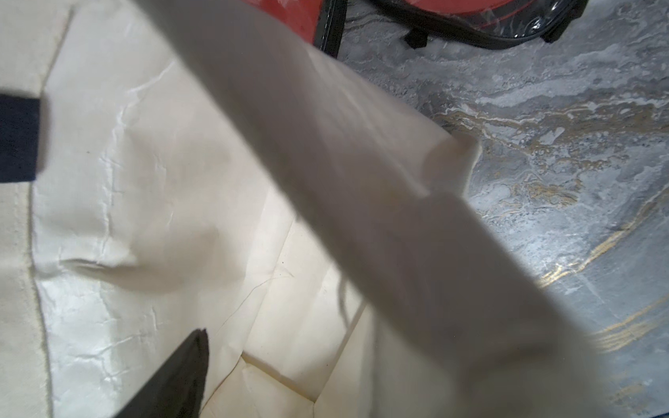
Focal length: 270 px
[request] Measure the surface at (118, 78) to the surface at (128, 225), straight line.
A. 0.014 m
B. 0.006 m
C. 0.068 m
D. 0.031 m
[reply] C
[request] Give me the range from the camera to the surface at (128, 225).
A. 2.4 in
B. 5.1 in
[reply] B
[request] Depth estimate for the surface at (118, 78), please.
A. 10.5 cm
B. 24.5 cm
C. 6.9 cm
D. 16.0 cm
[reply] A
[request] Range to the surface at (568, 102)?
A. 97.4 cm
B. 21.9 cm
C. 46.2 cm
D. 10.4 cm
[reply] B
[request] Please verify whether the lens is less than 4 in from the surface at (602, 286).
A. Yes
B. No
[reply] B
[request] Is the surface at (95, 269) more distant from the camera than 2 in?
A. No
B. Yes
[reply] B
